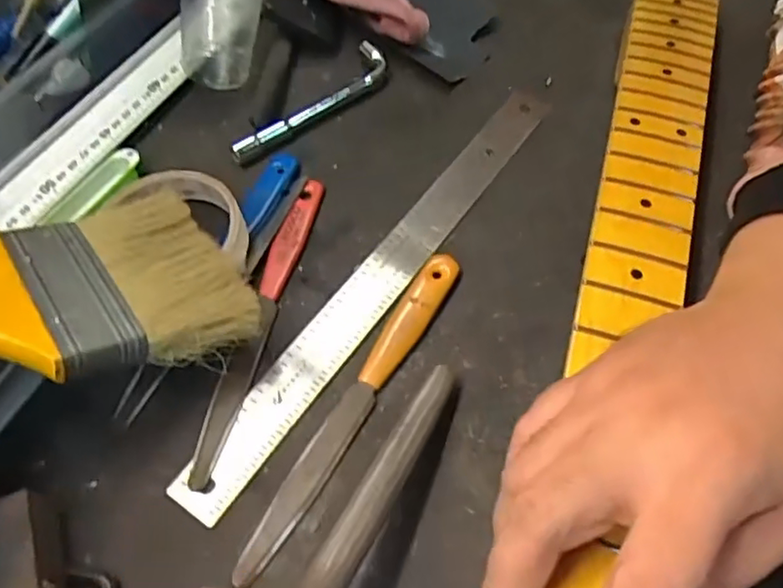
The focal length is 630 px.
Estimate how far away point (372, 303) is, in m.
0.348
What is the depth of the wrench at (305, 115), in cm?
41.0
